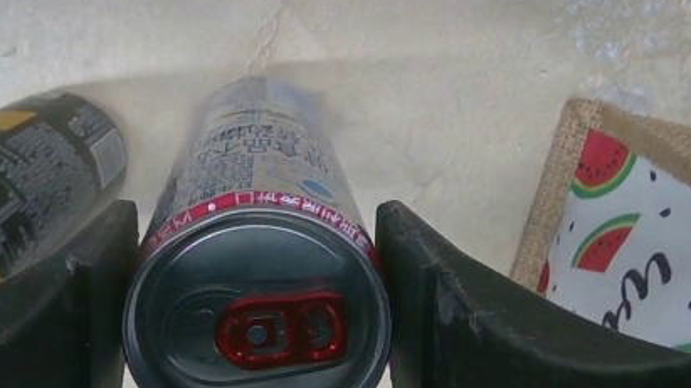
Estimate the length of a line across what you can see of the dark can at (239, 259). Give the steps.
Real size ≈ 4.6 cm
Endpoints: (149, 232), (387, 303)
Size in pixels = sqrt((387 - 149)^2 + (303 - 232)^2) = 248 px
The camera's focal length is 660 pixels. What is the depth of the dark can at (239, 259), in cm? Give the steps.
Depth = focal length * real size / size in pixels = 660 * 4.6 / 248 = 12.2 cm
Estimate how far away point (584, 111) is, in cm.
26.2
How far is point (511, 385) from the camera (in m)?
0.068
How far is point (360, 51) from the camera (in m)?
0.266
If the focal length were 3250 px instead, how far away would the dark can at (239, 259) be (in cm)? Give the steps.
Depth = focal length * real size / size in pixels = 3250 * 4.6 / 248 = 60.3 cm
